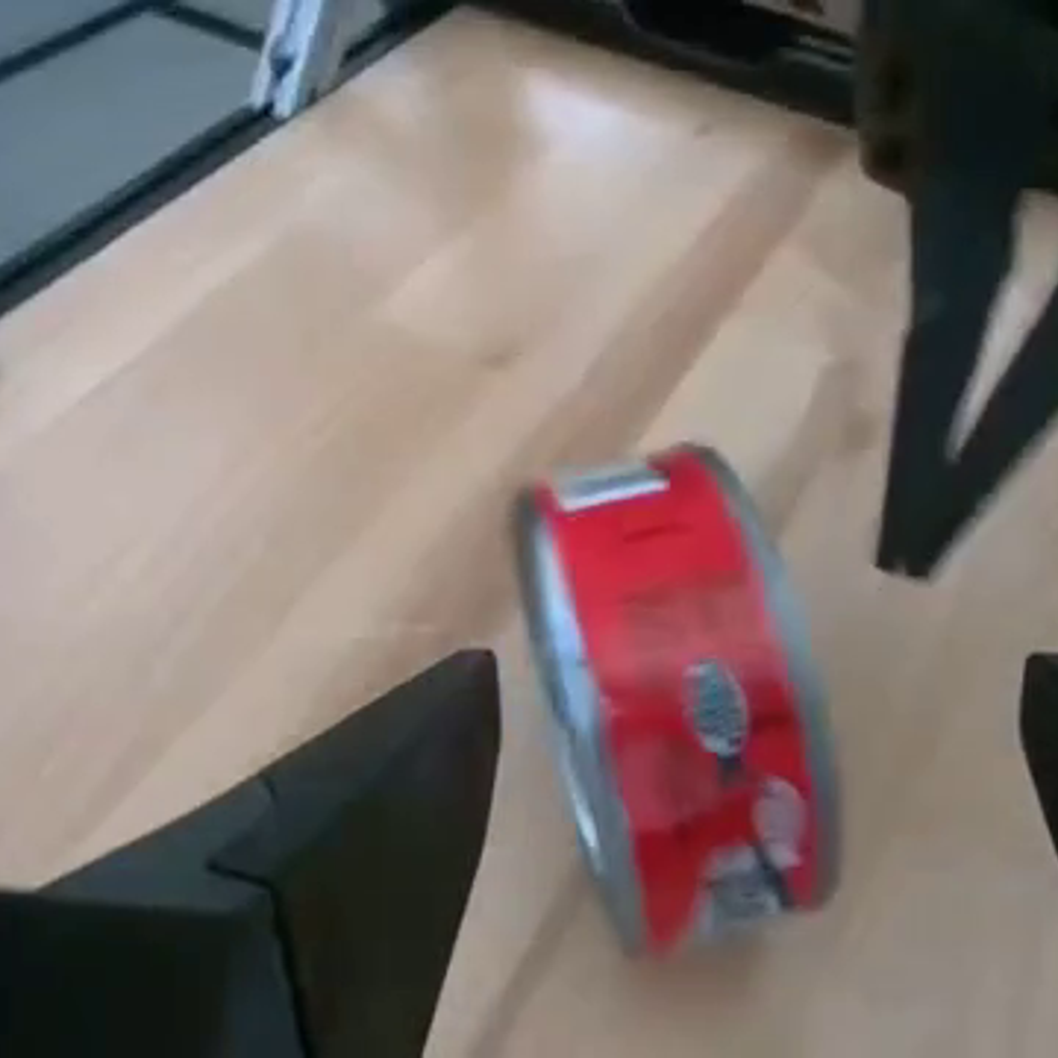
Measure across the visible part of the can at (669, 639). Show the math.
Real size: about 7.3 cm
Edge pixels: (627, 465), (741, 931)
Apparent size = sqrt((741 - 627)^2 + (931 - 465)^2) = 480 px
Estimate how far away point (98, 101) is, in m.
1.703
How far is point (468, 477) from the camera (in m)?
0.253
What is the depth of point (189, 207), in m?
0.315
